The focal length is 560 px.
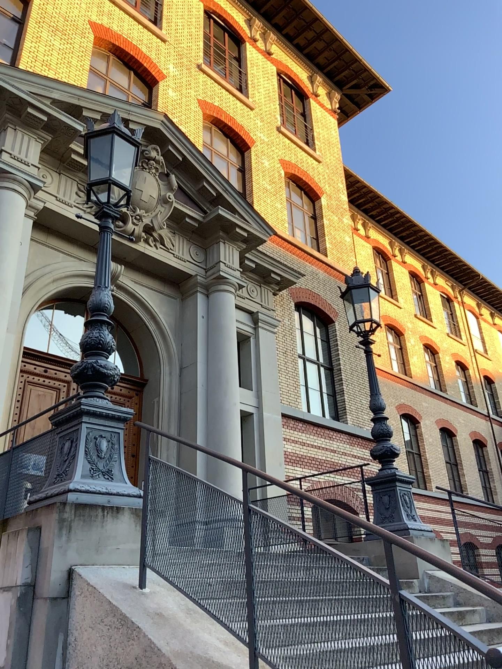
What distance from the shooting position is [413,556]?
193 cm

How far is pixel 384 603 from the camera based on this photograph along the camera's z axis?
2.04 m

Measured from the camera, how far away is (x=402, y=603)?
1934 millimetres

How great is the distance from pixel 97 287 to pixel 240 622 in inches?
118

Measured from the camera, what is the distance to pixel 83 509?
12.0ft

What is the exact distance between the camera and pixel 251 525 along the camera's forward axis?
282cm

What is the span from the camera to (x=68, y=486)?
12.5 ft

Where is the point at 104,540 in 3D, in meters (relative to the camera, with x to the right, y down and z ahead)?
(-0.95, 1.40, 3.65)

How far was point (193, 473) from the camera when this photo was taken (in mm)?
3338

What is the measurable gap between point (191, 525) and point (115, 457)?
114cm

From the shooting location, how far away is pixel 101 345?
4.61m

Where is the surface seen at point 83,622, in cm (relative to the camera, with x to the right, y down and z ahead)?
(-95, 168, 317)

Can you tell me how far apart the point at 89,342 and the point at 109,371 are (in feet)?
1.14

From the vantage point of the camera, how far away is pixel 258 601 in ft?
8.71

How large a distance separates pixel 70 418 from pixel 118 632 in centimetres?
187

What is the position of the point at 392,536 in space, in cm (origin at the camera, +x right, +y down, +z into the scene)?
(52, 75, 201)
